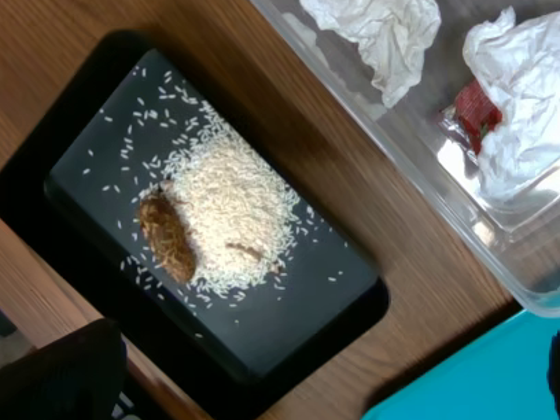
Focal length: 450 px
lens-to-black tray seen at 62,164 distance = 0.36 meters
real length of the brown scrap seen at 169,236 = 0.07 meters
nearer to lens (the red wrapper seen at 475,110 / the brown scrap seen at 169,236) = The red wrapper
